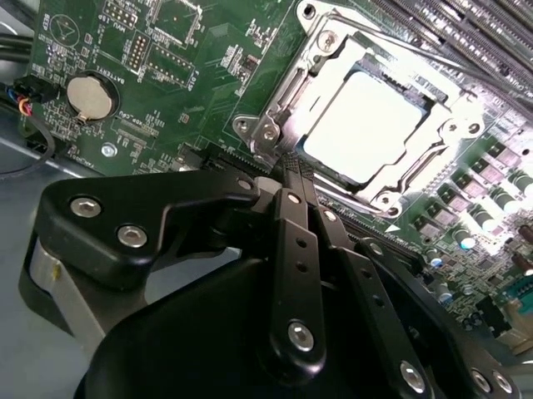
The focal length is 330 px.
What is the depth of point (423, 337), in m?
0.09
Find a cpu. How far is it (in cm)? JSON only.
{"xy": [366, 125], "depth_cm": 14.8}
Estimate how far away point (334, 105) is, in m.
0.14
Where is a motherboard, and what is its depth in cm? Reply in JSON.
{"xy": [166, 67], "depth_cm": 14.5}
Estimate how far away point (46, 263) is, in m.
0.07
